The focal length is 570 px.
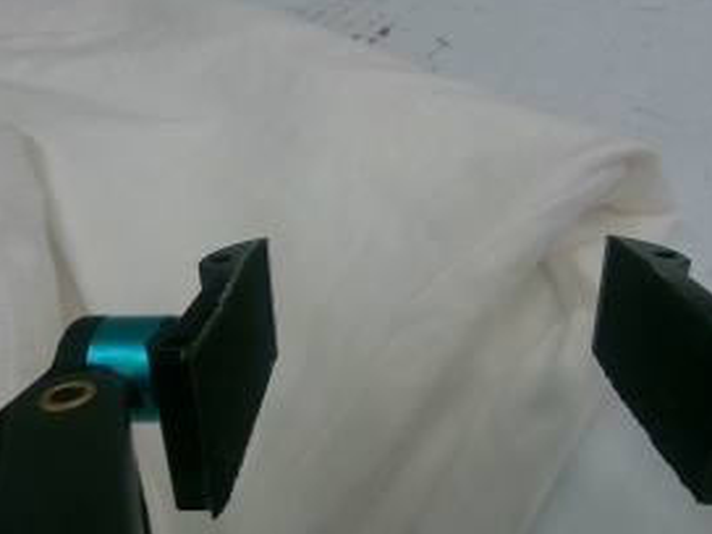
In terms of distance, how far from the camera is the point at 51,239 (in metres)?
0.203

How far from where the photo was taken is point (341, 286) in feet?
0.551

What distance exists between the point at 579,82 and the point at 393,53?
0.081 metres

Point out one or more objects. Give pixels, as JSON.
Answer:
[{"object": "cloth", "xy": [349, 137]}]

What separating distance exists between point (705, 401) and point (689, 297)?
0.56 inches

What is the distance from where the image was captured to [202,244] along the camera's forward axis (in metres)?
0.193

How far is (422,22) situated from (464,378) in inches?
7.22

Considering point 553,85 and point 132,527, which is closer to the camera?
point 132,527

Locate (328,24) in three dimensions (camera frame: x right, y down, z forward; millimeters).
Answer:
(-13, -117, 279)

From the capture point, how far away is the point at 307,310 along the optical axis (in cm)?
16.6

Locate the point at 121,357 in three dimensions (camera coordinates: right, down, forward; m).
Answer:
(-0.031, 0.012, 0.078)

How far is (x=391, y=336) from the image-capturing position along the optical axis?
149 millimetres

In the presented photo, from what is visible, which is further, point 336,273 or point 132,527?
point 336,273

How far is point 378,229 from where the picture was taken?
0.175m

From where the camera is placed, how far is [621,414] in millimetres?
131

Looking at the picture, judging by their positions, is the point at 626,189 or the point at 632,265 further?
the point at 626,189

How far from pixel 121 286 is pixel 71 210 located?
0.148 ft

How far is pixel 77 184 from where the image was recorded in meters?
0.221
